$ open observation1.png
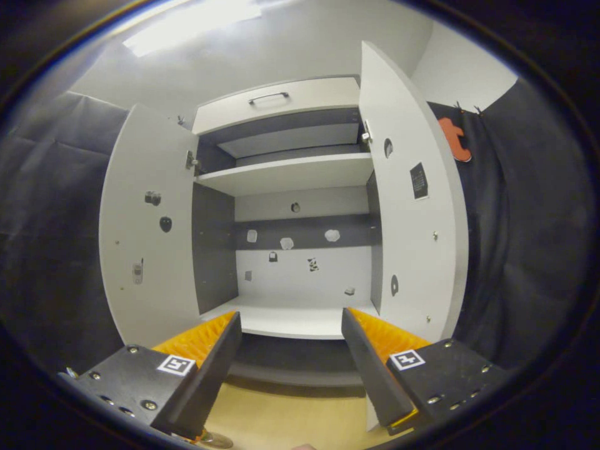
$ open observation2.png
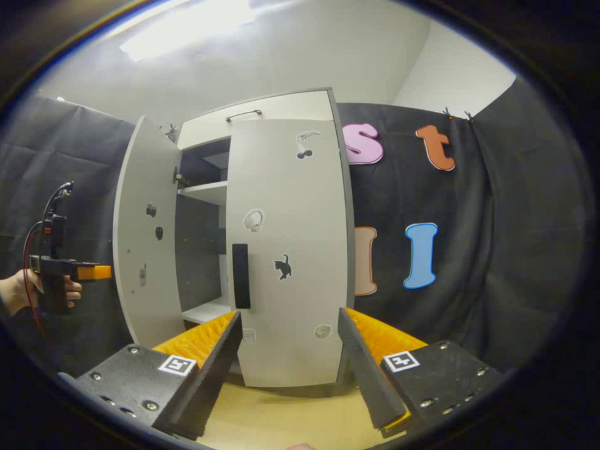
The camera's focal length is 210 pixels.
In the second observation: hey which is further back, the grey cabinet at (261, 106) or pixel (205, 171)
pixel (205, 171)
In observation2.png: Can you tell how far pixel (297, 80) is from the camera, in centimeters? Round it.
165
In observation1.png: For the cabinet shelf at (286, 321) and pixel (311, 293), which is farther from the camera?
pixel (311, 293)
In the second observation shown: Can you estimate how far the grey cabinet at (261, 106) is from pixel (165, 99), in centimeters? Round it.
188
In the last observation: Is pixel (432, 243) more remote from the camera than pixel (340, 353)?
yes
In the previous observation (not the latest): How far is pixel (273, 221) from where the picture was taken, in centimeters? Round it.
75
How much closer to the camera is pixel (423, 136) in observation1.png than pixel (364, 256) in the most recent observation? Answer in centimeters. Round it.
66
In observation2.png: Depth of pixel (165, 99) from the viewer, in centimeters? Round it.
136
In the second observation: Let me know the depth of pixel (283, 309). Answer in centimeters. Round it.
42
